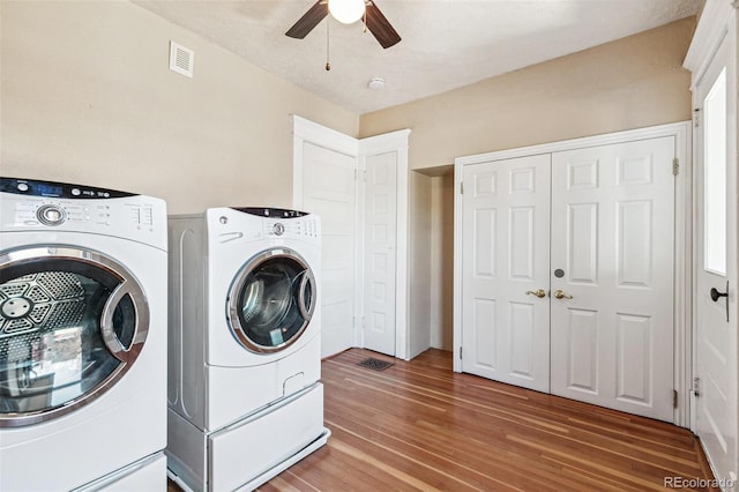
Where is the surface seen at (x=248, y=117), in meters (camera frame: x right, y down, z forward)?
(-0.96, -1.03, 2.66)

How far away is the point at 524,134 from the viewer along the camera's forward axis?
106 inches

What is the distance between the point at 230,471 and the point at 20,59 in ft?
7.29

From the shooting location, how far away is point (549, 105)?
8.50 feet

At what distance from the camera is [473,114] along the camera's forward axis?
2.95 meters

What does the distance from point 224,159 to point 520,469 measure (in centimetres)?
272

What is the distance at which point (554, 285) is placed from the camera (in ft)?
8.34

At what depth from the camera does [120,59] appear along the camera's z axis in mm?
1960

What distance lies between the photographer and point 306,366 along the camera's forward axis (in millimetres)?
1896

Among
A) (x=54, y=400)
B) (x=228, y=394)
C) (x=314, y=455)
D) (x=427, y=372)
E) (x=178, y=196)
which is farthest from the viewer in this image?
(x=427, y=372)

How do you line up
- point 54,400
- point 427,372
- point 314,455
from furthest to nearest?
point 427,372
point 314,455
point 54,400

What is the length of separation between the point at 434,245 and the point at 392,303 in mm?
817

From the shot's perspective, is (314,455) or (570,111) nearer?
(314,455)

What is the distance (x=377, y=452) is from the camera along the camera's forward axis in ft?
6.18

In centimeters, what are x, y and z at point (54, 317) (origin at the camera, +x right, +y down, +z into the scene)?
(-108, 24, 114)

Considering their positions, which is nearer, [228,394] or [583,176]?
[228,394]

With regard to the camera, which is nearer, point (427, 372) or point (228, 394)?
point (228, 394)

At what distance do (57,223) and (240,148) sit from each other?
5.52 feet

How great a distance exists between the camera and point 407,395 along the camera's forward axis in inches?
101

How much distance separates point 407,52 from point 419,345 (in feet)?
8.93

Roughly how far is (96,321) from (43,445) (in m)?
0.39

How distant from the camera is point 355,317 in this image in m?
3.64

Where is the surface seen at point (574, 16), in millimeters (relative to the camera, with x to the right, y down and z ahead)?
(1283, -1435, 2086)
